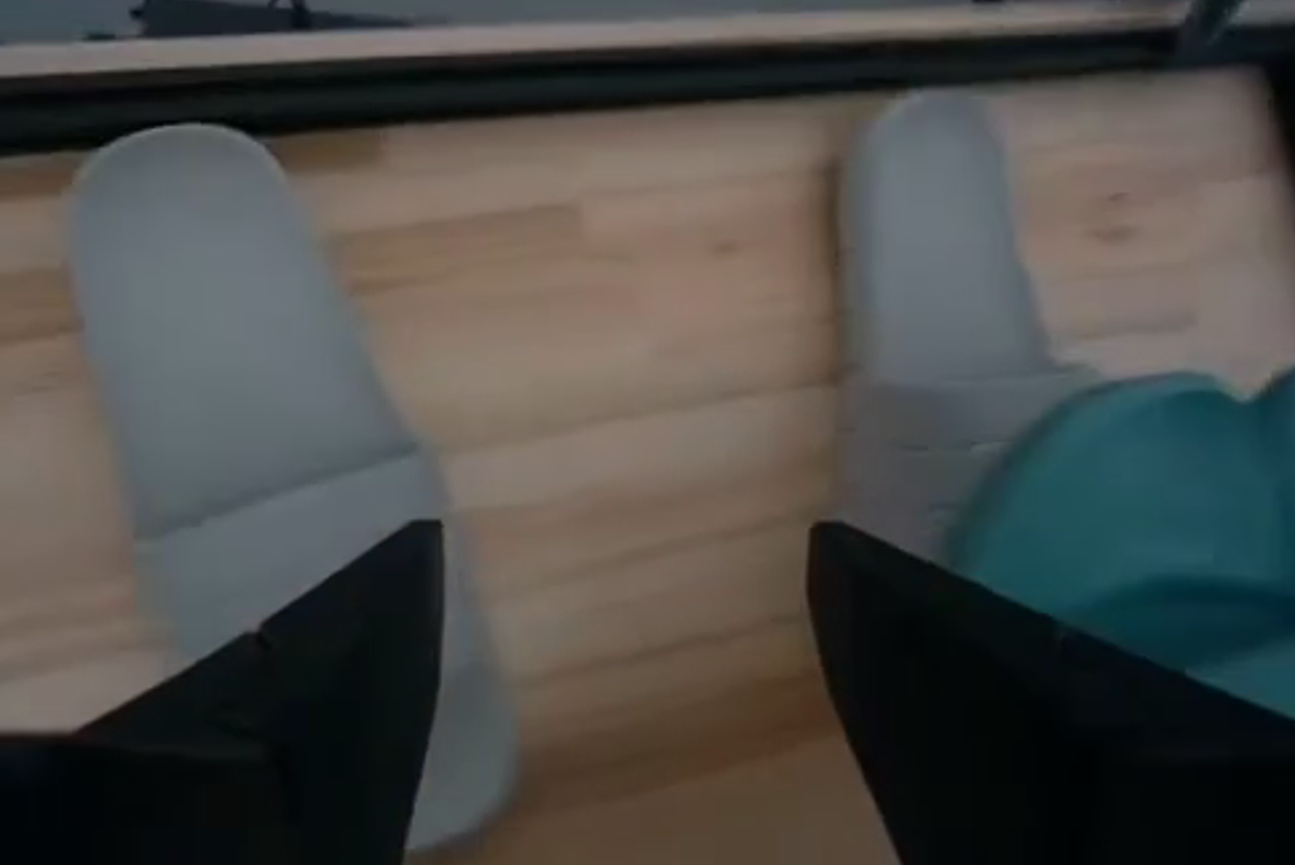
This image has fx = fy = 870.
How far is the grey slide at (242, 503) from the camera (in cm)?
28.5
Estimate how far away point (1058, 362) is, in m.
0.39
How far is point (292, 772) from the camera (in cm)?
6.0
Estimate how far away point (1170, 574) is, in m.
0.20
